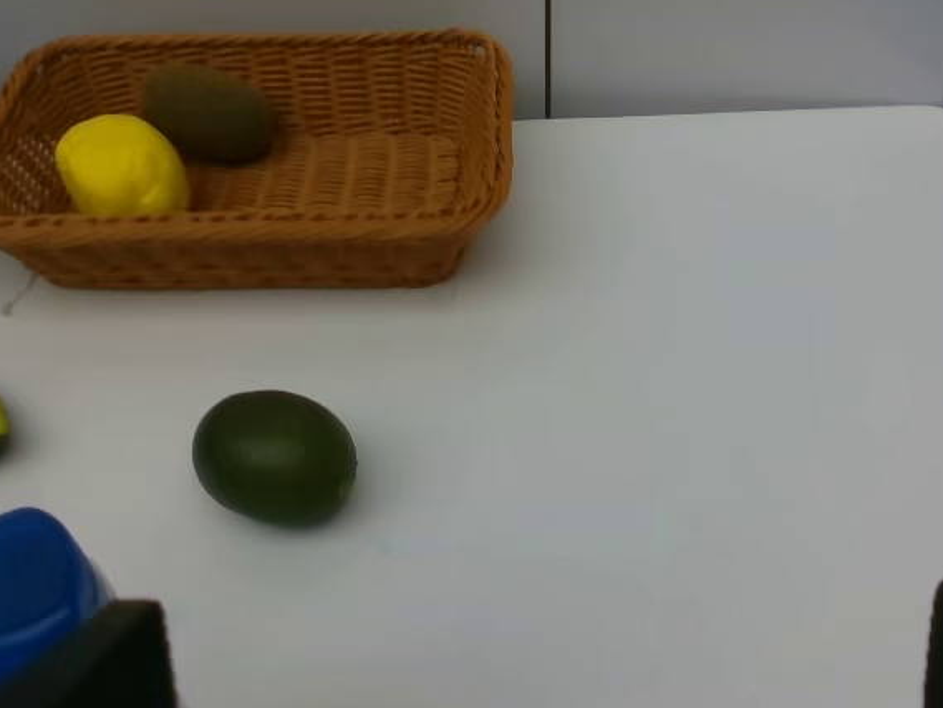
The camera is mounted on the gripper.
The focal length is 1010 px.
Q1. Splitting the photo into two halves along a vertical line through the gripper, is the green fruit at pixel (x=275, y=460) missing from the left or right part?
A1. right

Q2. Does the left side of the frame lie nearer to the orange-tan basket at pixel (x=252, y=247) than the right side does?
A2. yes

